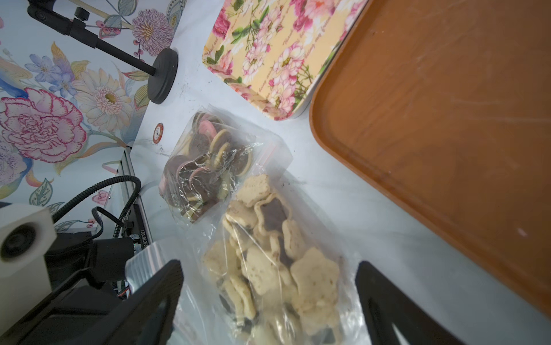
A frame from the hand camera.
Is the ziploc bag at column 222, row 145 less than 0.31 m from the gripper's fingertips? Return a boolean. True
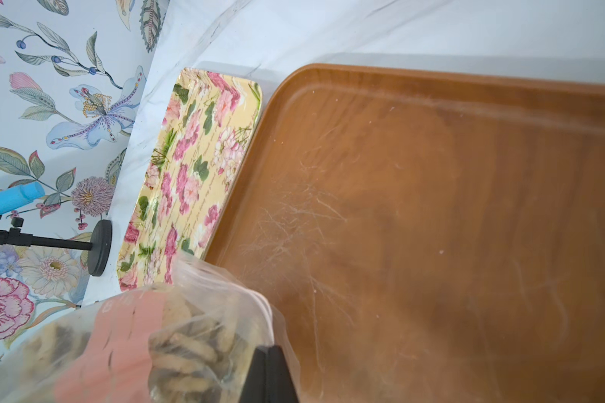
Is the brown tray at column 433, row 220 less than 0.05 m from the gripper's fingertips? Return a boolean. False
